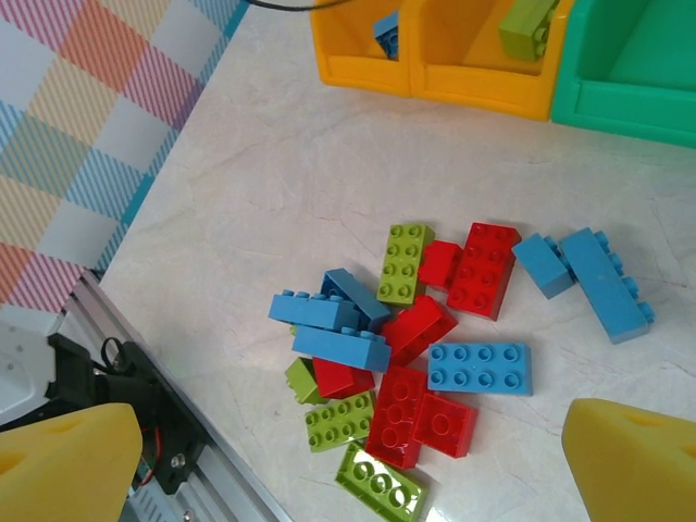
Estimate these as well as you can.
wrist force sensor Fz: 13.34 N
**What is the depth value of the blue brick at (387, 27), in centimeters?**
40.3

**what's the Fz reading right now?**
13.34 N

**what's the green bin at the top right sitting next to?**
a yellow-orange bin

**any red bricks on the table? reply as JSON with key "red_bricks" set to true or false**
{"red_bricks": true}

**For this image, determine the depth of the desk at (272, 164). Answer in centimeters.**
48.9

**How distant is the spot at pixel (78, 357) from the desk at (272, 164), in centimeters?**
27.6

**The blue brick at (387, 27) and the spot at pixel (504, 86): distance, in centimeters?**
15.7

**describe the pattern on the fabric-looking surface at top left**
It has a multicoloured check pattern, with many of the squares filled with fine stripes.

